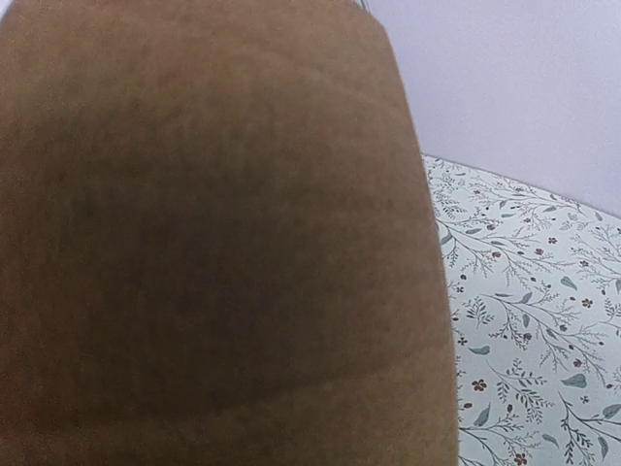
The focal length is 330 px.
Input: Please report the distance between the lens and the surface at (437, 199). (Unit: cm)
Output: about 66.0 cm
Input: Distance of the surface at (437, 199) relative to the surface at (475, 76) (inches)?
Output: about 11.0 in
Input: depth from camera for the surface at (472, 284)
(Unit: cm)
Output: about 45.0 cm
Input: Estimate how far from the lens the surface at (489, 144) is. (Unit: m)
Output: about 0.644 m
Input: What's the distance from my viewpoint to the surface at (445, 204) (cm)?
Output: about 63.4 cm
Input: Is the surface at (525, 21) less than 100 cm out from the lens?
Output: yes
